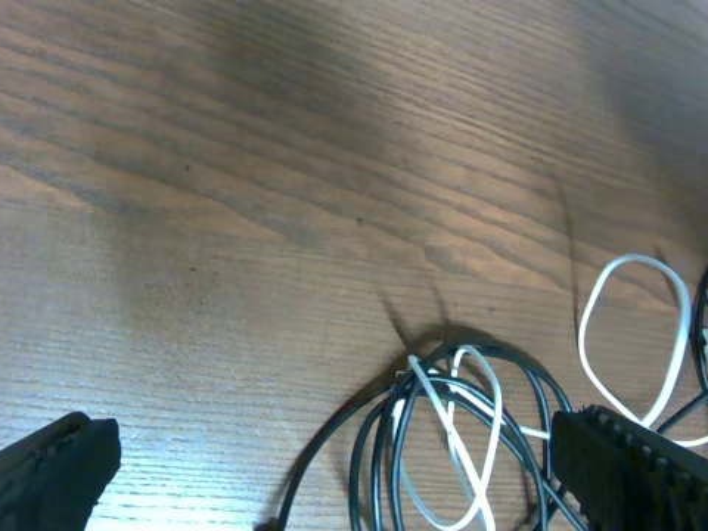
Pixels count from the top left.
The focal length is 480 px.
Operator: Distance from camera: which is greater, the spot at <207, 68> or the spot at <468, 342>?
Robot: spot at <468, 342>
Operator: What distance is there between the spot at <148, 342> and the spot at <468, 342>? (Unit: m) Number only.
Robot: 0.168
Operator: Distance to the spot at <508, 354> exceeds distance to the spot at <185, 391> by how much? (Unit: m) Number only.
Robot: 0.062
Operator: Determine the distance from the spot at <362, 31> to the spot at <508, 354>. (Unit: m) Number only.
Robot: 0.198
Operator: For this image, is the spot at <379, 354> less than 0.1 m away from the camera? Reply YES or NO.
Robot: NO.
Operator: How much larger is the depth of the spot at <362, 31> than that of the spot at <148, 342>? (Unit: m) Number only.
Robot: 0.051
